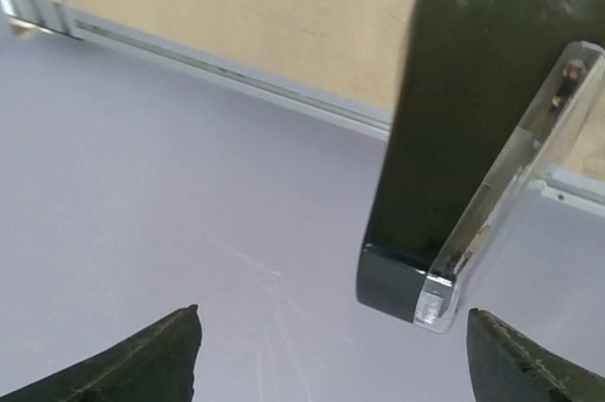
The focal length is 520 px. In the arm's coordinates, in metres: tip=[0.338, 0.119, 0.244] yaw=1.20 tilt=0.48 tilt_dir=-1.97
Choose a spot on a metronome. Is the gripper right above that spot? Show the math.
Metronome: at (481, 145)
Spot straight below the gripper: (441, 153)
Gap right in the picture ~ 0.013 m
Gap up in the picture ~ 0.001 m
Picture right, in the arm's axes = (cos(yaw), sin(yaw)) = (cos(1.20), sin(1.20)) = (0.362, 0.932)
Picture up, in the arm's axes = (-sin(yaw), cos(yaw)) = (-0.932, 0.362)
Move = gap right * picture right + gap up * picture up = 0.013 * (0.362, 0.932) + 0.001 * (-0.932, 0.362) = (0.004, 0.012) m
New position = tip + move = (0.338, 0.119) + (0.004, 0.012) = (0.342, 0.131) m
Distance to move = sqrt(0.004**2 + 0.012**2) = 0.013 m
Lined up (within 0.02 m)? 0.013 < 0.02, so yes
